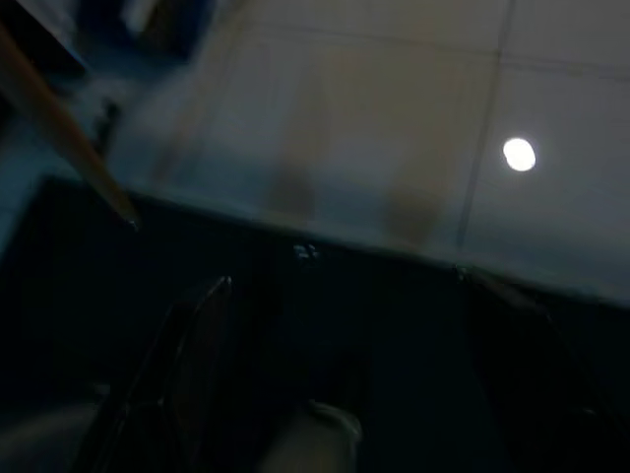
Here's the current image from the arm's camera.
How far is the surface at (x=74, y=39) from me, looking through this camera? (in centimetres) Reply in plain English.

The surface at (x=74, y=39) lies at roughly 92.9 centimetres from the camera.

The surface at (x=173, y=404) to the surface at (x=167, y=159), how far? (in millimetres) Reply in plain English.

Taking depth into account, the surface at (x=173, y=404) and the surface at (x=167, y=159) are 903 millimetres apart.

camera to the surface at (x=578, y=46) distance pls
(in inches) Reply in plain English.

From the lens, the surface at (x=578, y=46) is about 33.0 inches away.

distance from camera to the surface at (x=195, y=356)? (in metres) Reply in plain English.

The surface at (x=195, y=356) sits 0.080 metres from the camera.

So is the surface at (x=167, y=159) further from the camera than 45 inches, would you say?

no

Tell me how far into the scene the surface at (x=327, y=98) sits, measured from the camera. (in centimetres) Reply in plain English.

The surface at (x=327, y=98) sits 87.9 centimetres from the camera.

